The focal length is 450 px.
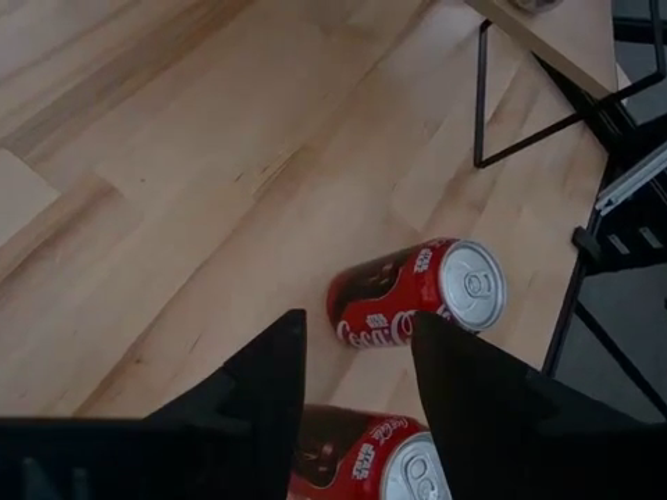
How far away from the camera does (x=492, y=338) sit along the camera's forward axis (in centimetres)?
44.4

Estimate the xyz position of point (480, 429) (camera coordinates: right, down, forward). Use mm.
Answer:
(24, 29, 72)

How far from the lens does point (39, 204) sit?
0.266 m

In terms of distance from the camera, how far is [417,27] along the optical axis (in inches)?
19.32

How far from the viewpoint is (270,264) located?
33.7 centimetres

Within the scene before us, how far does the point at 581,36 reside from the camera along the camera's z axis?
0.360 meters

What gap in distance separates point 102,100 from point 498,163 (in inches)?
15.84

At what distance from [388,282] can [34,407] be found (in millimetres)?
217

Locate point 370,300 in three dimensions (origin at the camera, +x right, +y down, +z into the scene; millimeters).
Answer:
(24, 34, 300)

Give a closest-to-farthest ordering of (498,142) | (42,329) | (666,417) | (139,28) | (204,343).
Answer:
(42,329), (204,343), (139,28), (498,142), (666,417)

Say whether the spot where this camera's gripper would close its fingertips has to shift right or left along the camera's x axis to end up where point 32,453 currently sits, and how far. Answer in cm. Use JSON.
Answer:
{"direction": "left", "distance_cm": 3.0}

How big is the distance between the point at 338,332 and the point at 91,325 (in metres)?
0.170

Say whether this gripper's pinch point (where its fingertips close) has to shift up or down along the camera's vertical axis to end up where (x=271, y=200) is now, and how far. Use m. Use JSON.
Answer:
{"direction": "up", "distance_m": 0.058}

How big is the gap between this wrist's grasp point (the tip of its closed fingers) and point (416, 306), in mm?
162

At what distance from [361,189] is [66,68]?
0.239 meters

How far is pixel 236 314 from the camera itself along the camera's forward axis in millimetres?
315

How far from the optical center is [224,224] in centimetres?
32.6

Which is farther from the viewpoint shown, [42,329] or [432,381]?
[42,329]

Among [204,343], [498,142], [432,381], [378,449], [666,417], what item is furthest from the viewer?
[666,417]

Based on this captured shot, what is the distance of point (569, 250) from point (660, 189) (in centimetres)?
24.0

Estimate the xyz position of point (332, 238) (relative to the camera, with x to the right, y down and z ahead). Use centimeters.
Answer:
(-0.1, -1.0, 37.2)

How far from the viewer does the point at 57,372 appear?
25.2 centimetres

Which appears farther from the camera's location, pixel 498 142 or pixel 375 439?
pixel 498 142

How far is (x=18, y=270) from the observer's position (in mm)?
253

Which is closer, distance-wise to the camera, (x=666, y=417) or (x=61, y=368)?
(x=61, y=368)

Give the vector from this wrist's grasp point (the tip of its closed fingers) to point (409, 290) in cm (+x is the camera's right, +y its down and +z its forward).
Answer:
(3.8, 0.4, 16.0)

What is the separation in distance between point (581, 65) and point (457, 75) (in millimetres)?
177
